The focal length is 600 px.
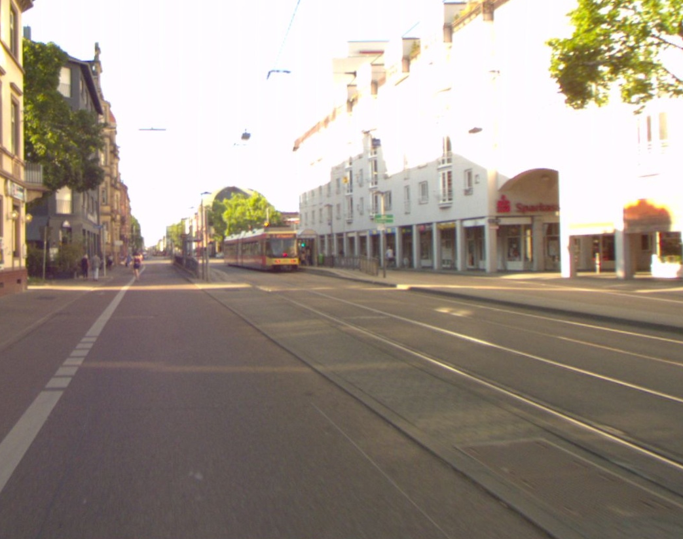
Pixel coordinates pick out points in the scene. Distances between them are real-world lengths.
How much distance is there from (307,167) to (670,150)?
54560 millimetres

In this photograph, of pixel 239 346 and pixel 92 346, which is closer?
pixel 92 346

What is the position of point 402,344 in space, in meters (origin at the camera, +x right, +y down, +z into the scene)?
(0.89, 1.38, 12.07)

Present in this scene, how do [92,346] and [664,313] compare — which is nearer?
[92,346]

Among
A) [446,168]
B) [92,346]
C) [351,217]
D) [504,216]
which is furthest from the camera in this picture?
[351,217]

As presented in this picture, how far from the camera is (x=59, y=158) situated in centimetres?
2505

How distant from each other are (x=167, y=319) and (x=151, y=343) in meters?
5.05

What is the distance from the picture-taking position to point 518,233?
1821 inches

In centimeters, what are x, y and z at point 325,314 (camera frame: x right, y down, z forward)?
(-68, 124, 1731)

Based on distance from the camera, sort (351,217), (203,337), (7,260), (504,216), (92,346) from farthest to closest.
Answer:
1. (351,217)
2. (504,216)
3. (7,260)
4. (203,337)
5. (92,346)

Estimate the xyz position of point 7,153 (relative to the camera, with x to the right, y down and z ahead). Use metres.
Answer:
(-11.33, -3.97, 18.01)

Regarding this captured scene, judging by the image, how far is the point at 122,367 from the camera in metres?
8.04

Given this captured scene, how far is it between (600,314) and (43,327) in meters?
13.4

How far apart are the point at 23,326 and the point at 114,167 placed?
56578 millimetres

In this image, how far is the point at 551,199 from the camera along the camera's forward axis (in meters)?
41.9

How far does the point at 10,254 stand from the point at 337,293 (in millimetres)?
13238

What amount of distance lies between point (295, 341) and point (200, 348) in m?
1.85

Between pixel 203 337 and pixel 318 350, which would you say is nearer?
pixel 318 350

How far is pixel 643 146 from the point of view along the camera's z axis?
96.9 feet

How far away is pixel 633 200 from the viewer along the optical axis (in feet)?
101

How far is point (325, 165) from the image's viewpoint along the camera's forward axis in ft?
237

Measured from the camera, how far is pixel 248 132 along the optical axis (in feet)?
60.9

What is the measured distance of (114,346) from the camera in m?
9.72
